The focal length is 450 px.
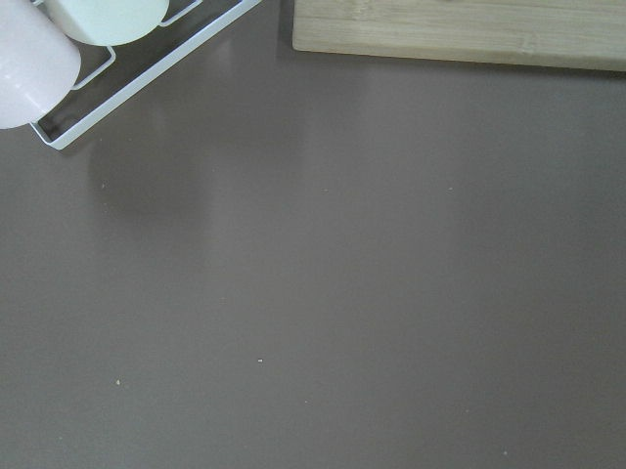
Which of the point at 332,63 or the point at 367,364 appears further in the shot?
the point at 332,63

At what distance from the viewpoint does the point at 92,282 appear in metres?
0.356

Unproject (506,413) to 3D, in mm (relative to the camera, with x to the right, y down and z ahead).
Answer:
(146, 134, 345)

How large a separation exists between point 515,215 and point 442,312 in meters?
0.097

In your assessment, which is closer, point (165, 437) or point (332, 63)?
point (165, 437)

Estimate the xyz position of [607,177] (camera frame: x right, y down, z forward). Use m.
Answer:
(0.236, -0.048, 0.364)

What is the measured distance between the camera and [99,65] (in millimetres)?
370

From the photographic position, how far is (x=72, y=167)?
0.365 m

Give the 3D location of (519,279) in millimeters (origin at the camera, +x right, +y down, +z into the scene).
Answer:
(161, 33, 355)

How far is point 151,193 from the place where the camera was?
363mm

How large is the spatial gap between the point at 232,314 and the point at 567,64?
0.334 m

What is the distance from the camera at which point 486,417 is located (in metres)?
0.344

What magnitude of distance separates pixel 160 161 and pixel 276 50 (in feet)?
0.431

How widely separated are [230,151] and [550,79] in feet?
0.879

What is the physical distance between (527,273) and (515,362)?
0.070 meters

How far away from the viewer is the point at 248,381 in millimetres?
348

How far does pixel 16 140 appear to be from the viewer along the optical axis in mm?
367

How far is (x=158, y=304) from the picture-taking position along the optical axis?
354mm

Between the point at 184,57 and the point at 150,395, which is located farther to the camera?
the point at 184,57

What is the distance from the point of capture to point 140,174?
1.196ft

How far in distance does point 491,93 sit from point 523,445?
27.6cm
